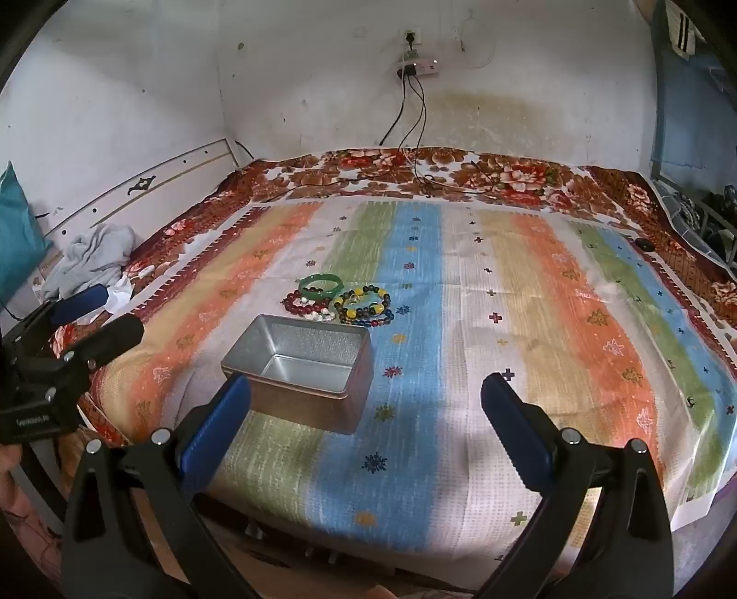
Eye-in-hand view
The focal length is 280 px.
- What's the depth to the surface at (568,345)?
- Approximately 12.8 inches.
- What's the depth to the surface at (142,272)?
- Approximately 22.3 inches.
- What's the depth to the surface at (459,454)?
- Approximately 9.2 inches.
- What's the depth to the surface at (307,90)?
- Approximately 39.5 inches.
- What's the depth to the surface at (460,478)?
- Approximately 8.3 inches.
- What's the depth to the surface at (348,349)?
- Approximately 12.7 inches.
